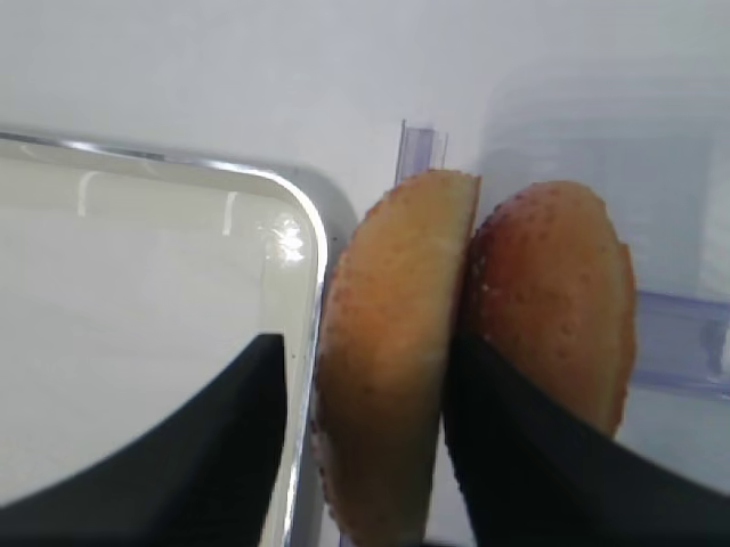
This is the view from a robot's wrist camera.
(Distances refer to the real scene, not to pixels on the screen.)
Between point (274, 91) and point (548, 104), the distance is 10.1cm.
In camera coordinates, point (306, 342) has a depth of 21.7cm.
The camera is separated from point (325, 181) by 21.3cm.
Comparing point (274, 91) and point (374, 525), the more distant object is point (274, 91).
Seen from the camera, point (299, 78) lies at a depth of 21.0cm.
